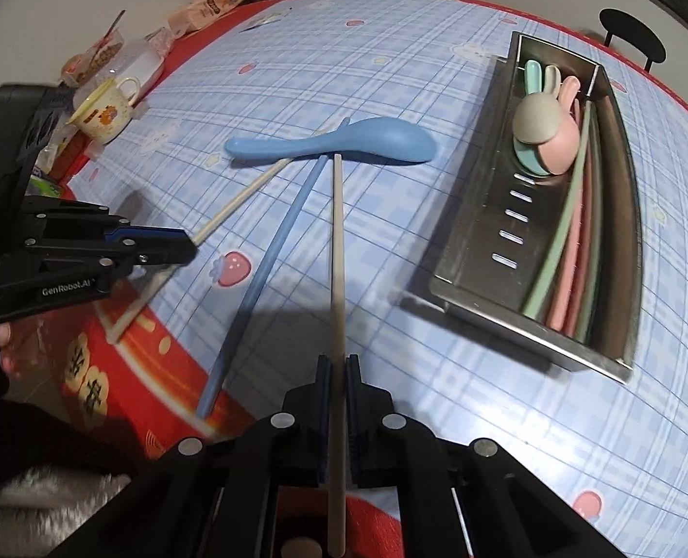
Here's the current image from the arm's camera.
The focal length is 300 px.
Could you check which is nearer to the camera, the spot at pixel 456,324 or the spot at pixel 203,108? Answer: the spot at pixel 456,324
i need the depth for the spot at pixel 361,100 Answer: around 21.7 centimetres
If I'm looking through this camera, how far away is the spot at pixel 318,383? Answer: around 9.8 centimetres
